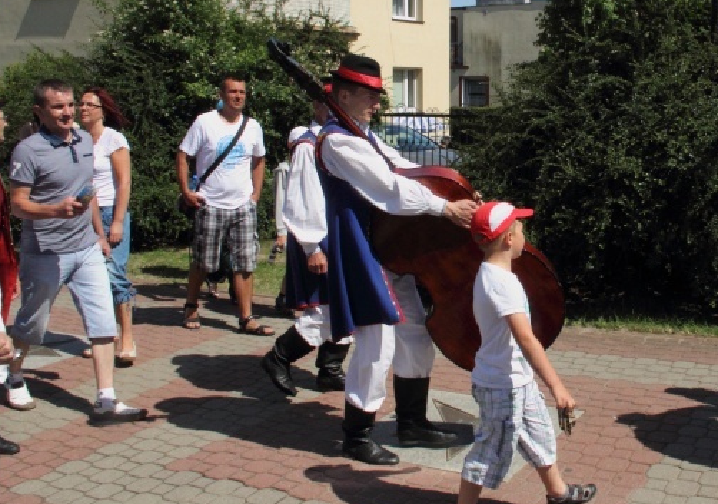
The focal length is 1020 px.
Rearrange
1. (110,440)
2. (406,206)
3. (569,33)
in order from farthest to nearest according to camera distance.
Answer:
(569,33), (110,440), (406,206)

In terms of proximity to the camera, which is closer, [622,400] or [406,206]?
[406,206]

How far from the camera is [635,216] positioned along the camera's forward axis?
7.71 m

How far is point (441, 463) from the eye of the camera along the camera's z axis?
5085 millimetres

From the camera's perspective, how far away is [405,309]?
5.17m

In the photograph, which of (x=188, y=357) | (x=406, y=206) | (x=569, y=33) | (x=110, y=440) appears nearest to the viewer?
(x=406, y=206)

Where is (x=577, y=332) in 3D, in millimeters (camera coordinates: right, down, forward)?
(1685, 624, 7882)

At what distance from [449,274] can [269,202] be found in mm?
8290

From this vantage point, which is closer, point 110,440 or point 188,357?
point 110,440

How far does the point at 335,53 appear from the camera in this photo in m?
13.9

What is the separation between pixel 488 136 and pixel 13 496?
5.21m

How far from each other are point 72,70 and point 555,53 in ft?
23.9

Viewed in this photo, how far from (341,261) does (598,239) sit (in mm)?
3385

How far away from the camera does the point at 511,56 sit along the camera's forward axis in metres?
43.9

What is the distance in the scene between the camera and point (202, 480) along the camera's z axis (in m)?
5.03

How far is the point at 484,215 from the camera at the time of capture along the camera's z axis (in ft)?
13.6

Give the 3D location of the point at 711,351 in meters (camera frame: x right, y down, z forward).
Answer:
(2.48, 0.70, 7.17)

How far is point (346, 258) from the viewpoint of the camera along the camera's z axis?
501cm

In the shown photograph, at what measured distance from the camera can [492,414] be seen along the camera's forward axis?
4.18 m

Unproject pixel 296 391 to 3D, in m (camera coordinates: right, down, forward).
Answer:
(-0.39, 0.87, 6.36)

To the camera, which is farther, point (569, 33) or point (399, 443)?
point (569, 33)

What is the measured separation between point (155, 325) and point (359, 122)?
158 inches

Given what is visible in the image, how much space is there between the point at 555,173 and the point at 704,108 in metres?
1.20
